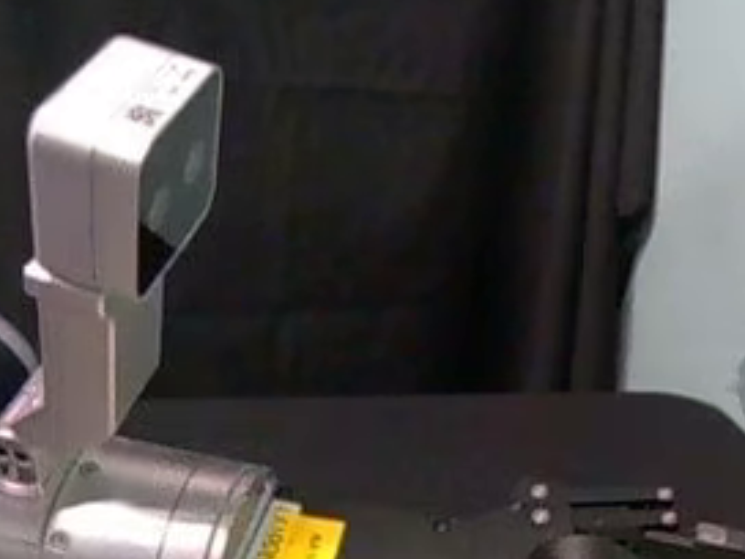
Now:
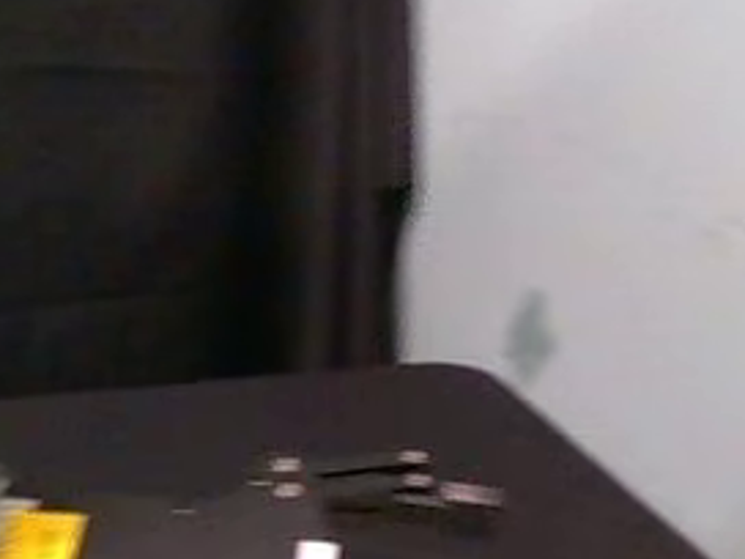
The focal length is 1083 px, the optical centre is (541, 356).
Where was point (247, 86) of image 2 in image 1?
[495, 109]
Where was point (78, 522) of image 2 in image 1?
[337, 528]
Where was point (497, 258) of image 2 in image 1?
[732, 291]
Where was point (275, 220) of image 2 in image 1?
[511, 240]
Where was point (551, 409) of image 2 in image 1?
out of view
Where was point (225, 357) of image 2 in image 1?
[454, 371]
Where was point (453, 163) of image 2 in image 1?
[692, 192]
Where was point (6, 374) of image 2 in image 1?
[255, 372]
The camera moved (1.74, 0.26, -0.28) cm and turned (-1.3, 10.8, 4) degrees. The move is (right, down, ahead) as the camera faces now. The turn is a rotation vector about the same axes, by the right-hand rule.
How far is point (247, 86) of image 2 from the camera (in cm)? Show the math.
Same point in image 1: (495, 109)
Lens distortion: small
With the camera's turn undone = (495, 109) rotated by (1.3, -10.8, -4) degrees = (267, 87)
Disparity in x = 267 - 247 = 20 px
Pixels from centre = 267 - 541 = -274 px
Depth = (focal length * move right - pixels from centre * move ahead) / disparity = (1083 * 1.74 - (-274) * (-0.28)) / 20 = (1884.42 - 76.72) / 20 = 1807.7 / 20 = 90.4 cm
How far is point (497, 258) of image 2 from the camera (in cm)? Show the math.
Same point in image 1: (732, 291)
Lens distortion: small
With the camera's turn undone = (732, 291) rotated by (1.3, -10.8, -4) degrees = (520, 261)
Disparity in x = 520 - 497 = 23 px
Pixels from centre = 520 - 541 = -21 px
Depth = (focal length * move right - pixels from centre * move ahead) / disparity = (1083 * 1.74 - (-21) * (-0.28)) / 23 = (1884.42 - 5.88) / 23 = 1878.54 / 23 = 81.7 cm
